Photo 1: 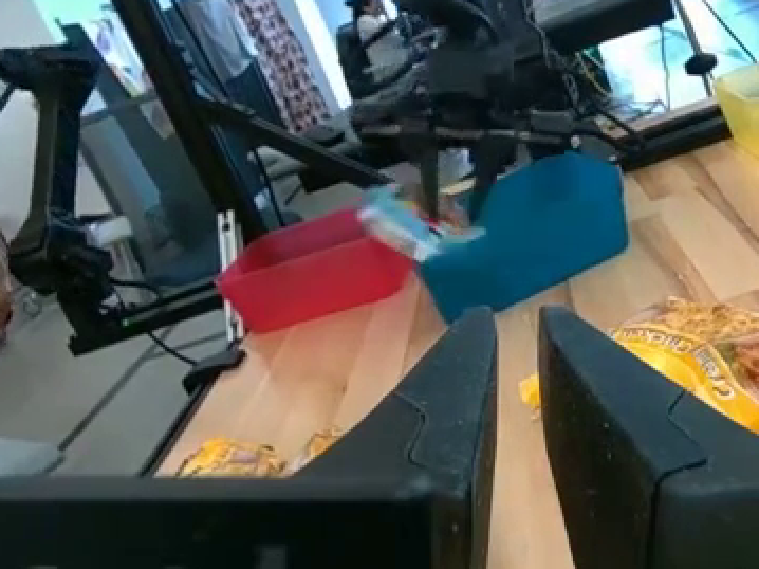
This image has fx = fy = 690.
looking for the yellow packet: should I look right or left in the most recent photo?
Right

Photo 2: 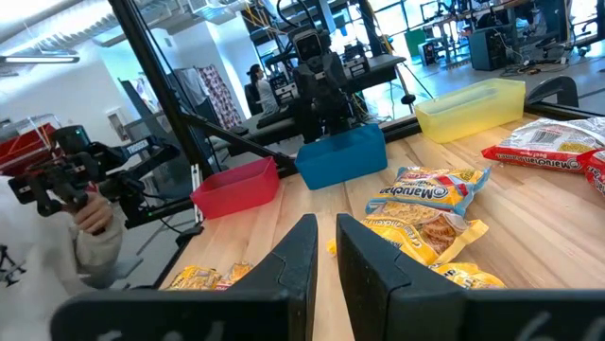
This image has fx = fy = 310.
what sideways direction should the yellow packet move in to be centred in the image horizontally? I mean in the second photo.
Left

